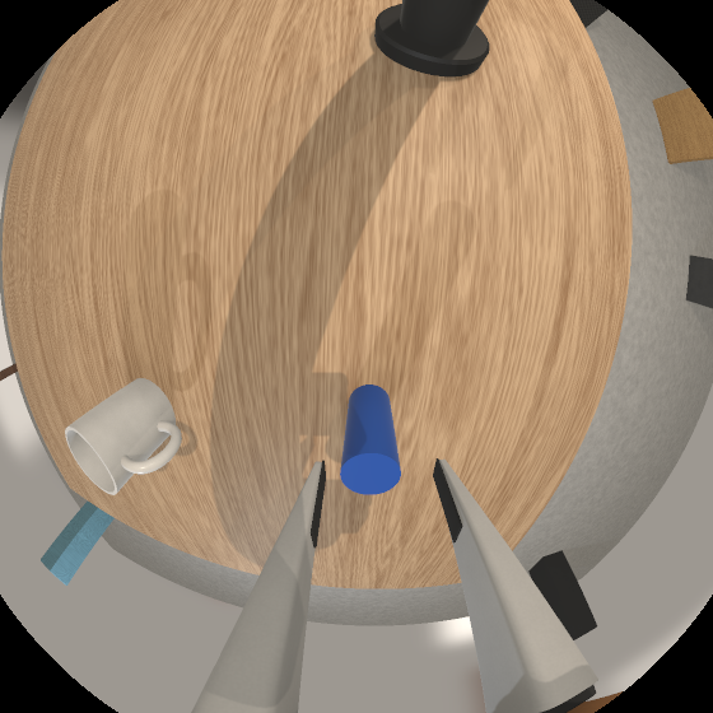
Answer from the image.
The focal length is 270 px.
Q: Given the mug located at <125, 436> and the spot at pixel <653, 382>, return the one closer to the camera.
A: The mug located at <125, 436>
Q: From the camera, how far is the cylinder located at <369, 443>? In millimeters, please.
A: 130mm
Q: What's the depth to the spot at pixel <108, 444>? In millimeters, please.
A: 130mm
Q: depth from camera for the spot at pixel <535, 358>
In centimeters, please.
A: 18.5cm
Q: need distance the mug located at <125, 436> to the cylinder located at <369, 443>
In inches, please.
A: 7.5in
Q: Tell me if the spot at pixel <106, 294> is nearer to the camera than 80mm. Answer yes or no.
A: No
